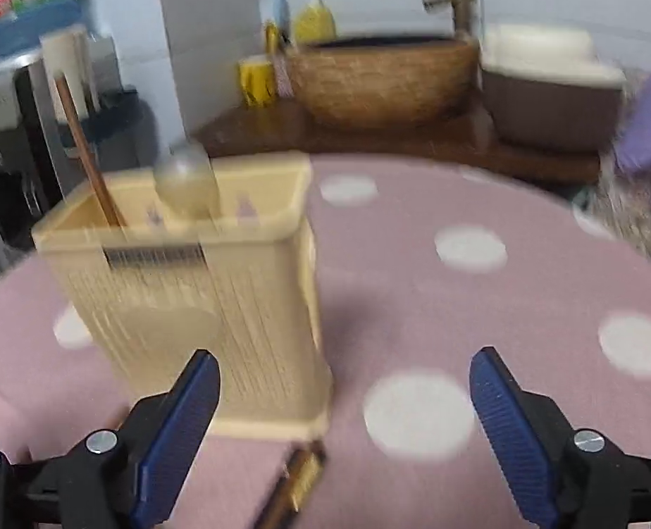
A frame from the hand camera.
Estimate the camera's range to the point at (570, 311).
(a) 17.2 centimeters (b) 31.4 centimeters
b
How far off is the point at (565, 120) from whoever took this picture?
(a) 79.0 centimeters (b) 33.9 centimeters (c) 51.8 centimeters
c
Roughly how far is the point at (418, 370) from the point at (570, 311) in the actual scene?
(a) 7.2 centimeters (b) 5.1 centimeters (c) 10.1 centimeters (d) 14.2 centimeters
d
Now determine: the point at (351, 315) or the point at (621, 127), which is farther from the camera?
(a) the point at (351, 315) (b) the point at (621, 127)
b
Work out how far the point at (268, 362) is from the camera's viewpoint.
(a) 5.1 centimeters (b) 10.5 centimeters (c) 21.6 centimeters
c
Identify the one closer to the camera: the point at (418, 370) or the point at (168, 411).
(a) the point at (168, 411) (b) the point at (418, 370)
a
